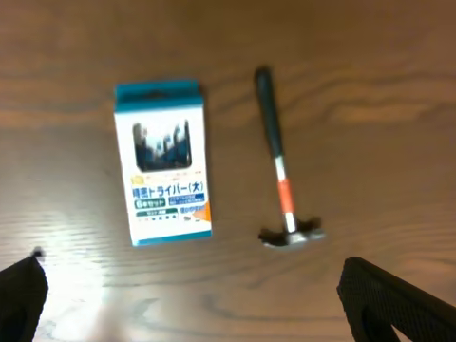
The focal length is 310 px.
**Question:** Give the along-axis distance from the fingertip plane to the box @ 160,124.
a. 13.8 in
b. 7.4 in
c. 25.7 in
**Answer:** b

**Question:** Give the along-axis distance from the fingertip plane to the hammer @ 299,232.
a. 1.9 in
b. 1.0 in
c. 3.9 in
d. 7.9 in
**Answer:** d

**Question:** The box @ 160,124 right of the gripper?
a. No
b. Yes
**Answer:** a

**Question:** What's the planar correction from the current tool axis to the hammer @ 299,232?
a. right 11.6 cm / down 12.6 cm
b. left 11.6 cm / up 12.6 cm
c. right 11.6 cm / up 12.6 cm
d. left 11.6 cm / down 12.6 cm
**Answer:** a

